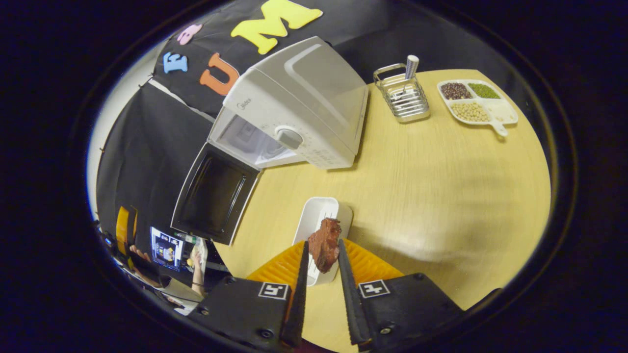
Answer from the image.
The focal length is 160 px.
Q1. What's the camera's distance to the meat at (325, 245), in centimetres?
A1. 13.2 centimeters

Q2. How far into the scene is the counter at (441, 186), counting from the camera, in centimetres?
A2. 16.1 centimeters

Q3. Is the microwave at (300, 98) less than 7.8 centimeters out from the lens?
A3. No

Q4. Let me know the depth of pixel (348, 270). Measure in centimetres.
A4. 8.6 centimeters

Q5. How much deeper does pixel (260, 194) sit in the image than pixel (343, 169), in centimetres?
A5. 20.4 centimeters

